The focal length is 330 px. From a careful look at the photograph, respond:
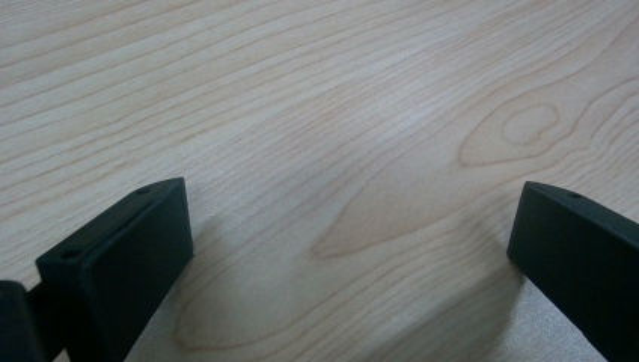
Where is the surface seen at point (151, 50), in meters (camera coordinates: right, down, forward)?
(-0.067, -0.052, 0.128)

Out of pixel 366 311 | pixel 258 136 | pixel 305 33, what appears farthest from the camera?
pixel 305 33

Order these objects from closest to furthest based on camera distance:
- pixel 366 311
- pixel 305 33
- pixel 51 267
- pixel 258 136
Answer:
1. pixel 51 267
2. pixel 366 311
3. pixel 258 136
4. pixel 305 33

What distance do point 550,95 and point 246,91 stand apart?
113mm

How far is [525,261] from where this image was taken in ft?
0.287

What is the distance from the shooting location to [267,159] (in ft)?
0.357

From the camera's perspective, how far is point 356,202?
10.3cm

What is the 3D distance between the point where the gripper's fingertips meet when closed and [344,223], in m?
0.015

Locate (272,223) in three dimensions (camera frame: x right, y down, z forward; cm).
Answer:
(-1.5, 1.3, 10.0)

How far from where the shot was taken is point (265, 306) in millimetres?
90

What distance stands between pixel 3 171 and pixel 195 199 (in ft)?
0.214

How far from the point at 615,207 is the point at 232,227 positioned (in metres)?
0.120

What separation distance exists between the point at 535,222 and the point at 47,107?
6.20 inches

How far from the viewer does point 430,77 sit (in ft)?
0.405

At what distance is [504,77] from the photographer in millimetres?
124

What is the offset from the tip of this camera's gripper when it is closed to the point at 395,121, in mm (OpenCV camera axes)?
(17, -29, 2)

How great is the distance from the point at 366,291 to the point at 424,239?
2.3 centimetres

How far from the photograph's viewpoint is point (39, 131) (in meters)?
0.113

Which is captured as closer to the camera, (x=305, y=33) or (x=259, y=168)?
(x=259, y=168)

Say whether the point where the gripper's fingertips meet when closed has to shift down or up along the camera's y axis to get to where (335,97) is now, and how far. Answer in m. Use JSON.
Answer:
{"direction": "up", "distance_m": 0.038}

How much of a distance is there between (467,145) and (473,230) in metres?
0.030

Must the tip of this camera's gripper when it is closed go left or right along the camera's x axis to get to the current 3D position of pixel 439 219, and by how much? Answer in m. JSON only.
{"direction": "right", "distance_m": 0.027}

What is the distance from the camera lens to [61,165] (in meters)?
0.108

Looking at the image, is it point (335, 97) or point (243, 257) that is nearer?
point (243, 257)

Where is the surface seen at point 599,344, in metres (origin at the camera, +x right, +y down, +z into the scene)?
(0.052, 0.030, 0.060)

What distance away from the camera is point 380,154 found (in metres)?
0.110
